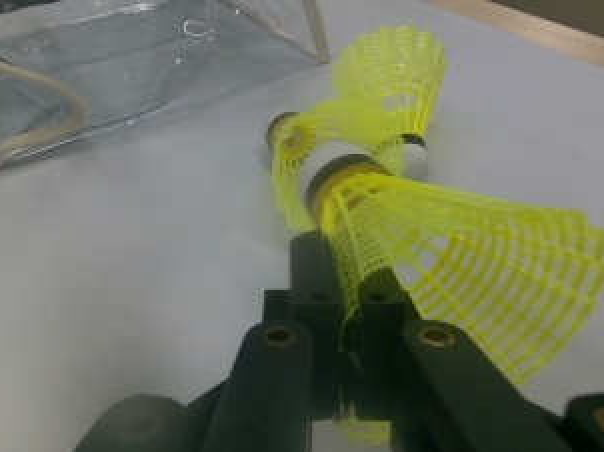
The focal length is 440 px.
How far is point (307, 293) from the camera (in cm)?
8.1
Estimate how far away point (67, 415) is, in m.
0.153
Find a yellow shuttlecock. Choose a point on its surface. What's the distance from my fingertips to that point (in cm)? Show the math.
Where the fingertips would meet: pixel (326, 264), depth ≈ 11.2 cm
Yellow shuttlecock: pixel (391, 65), depth ≈ 22.1 cm
Forward = object depth - fingertip depth = 22.1 - 11.2 = 10.9 cm
Right of the fingertips ≈ 4.2 cm
Down from the fingertips ≈ -9.5 cm
Total distance = sqrt(forward^2 + right^2 + down^2) = sqrt(10.9^2 + 4.2^2 + (-9.5)^2) = 15.1 cm
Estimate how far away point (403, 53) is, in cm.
22.1
